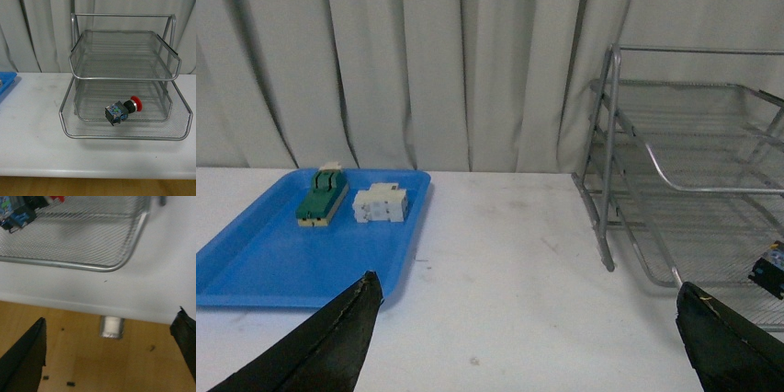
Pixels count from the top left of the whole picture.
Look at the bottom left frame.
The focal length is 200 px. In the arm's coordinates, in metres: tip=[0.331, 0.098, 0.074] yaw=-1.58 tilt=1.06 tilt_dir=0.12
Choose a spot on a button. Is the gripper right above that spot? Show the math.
Button: at (22, 199)
Where the gripper would land: (129, 380)
Gap right in the image ~ -0.086 m
Gap up in the image ~ 0.146 m
Image right, in the arm's axes = (cos(yaw), sin(yaw)) = (cos(-1.58), sin(-1.58)) = (-0.009, -1.000)
Image up, in the arm's axes = (-sin(yaw), cos(yaw)) = (1.000, -0.009)
Move = gap right * image right + gap up * image up = -0.086 * (-0.009, -1.000) + 0.146 * (1.000, -0.009) = (0.147, 0.085) m
New position = tip + move = (0.331, 0.098) + (0.147, 0.085) = (0.478, 0.183) m
Distance to move = sqrt(0.147**2 + 0.085**2) = 0.170 m
Lined up (within 0.02 m)? 0.170 >= 0.02, so no
